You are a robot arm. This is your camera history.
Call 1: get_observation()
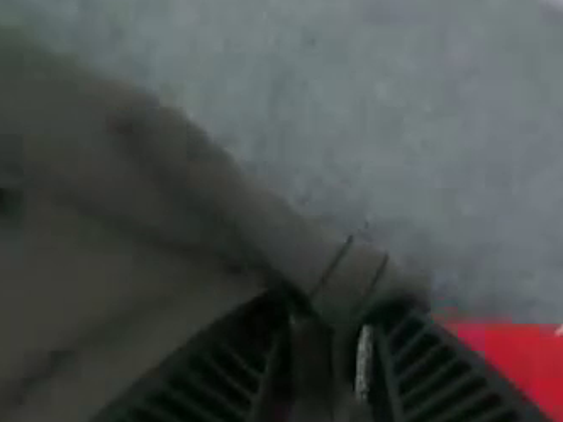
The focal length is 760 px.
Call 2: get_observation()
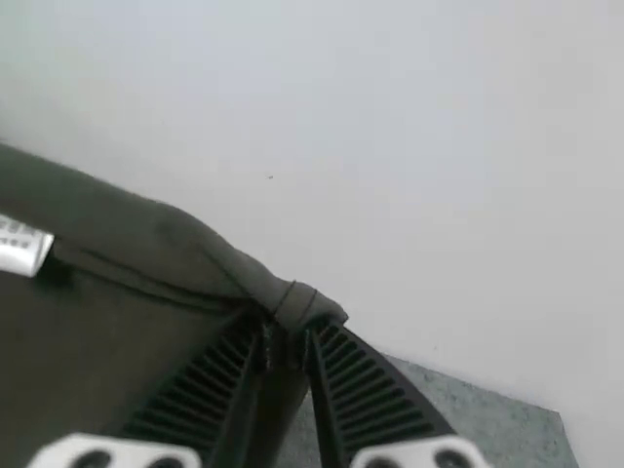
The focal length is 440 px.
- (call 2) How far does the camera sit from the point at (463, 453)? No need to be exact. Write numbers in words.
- Seven centimetres
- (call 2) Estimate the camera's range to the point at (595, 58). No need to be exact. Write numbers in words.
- Thirty centimetres
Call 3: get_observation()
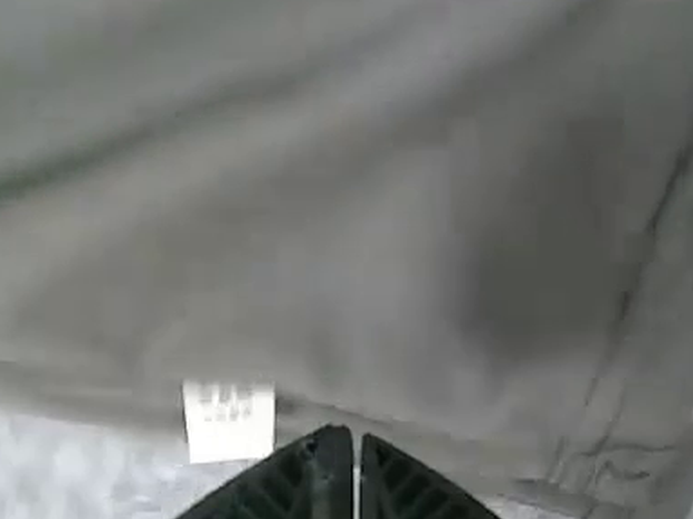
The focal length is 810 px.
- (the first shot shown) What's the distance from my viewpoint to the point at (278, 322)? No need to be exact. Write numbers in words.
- Twelve centimetres
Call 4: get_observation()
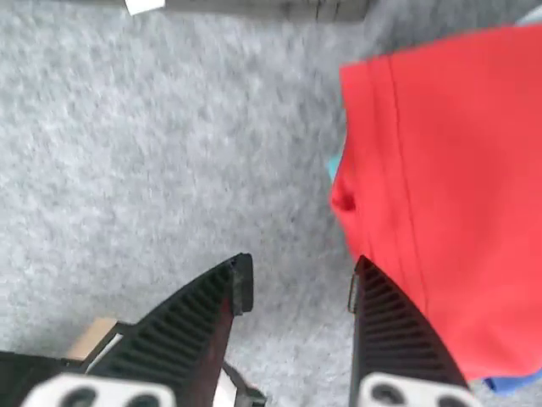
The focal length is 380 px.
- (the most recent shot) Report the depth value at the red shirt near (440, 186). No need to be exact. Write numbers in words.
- Thirteen centimetres
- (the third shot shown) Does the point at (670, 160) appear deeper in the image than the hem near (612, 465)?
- No
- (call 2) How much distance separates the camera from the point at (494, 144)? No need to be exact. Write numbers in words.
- Thirty-two centimetres
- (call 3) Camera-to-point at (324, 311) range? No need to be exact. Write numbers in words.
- Sixteen centimetres
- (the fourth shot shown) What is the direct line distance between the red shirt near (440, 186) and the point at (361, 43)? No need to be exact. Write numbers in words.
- Seven centimetres
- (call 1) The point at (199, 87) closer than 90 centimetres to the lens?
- Yes
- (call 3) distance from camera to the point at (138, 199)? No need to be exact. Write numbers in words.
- Fifteen centimetres
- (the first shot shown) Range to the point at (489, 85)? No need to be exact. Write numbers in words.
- Forty-seven centimetres
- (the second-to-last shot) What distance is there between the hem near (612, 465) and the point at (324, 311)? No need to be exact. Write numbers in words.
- Seven centimetres
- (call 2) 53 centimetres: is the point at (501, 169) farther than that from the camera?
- No
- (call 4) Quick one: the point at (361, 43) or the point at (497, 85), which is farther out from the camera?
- The point at (361, 43)
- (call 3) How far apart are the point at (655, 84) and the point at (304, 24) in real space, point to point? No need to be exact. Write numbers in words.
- Six centimetres
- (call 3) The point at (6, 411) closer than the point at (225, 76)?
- No
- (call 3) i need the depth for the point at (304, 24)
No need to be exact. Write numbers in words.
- Fourteen centimetres
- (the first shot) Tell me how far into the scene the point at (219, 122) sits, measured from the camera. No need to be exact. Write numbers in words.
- Forty-one centimetres
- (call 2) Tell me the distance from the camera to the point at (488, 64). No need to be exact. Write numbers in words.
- Thirty centimetres
